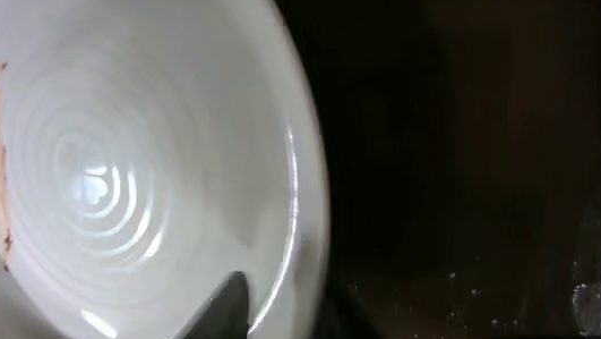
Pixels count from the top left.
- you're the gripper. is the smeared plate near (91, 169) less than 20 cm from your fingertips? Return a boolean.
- True
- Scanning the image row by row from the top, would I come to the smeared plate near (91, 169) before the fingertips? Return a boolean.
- True
